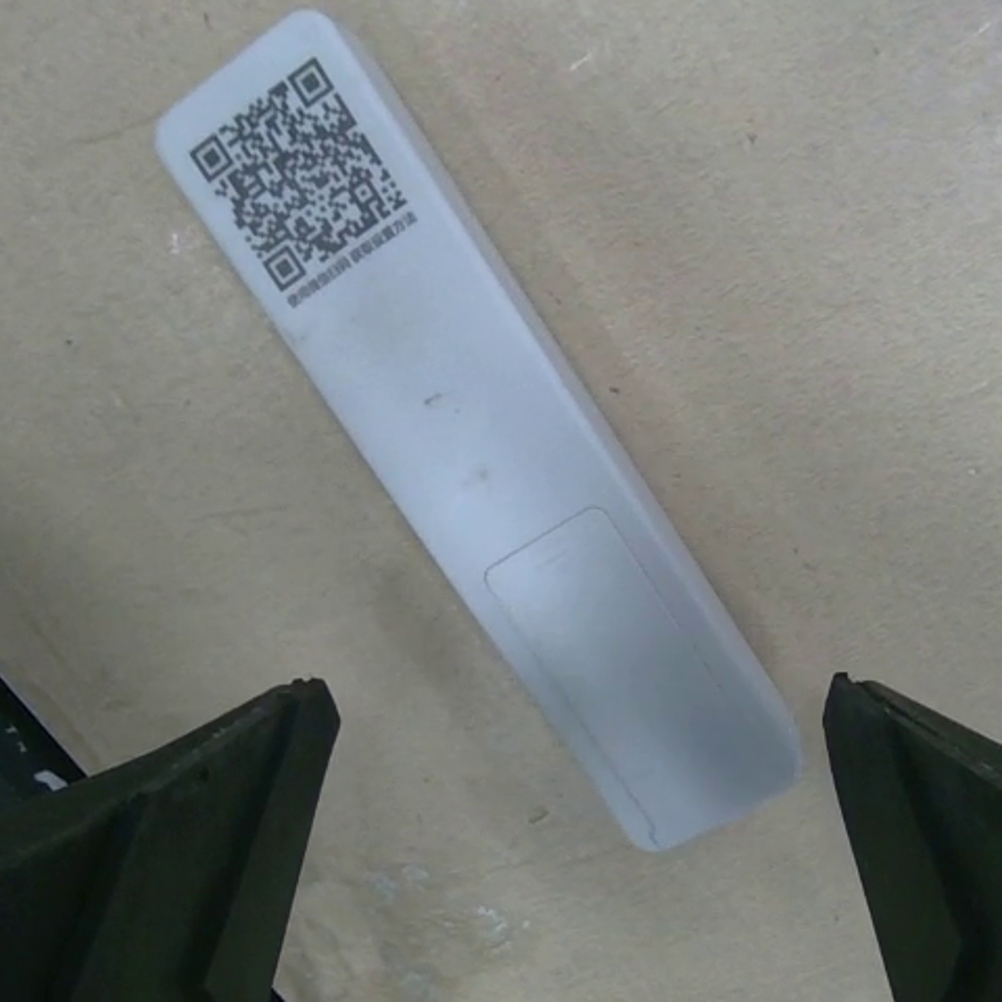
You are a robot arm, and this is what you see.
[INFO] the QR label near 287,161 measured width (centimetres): 2.5
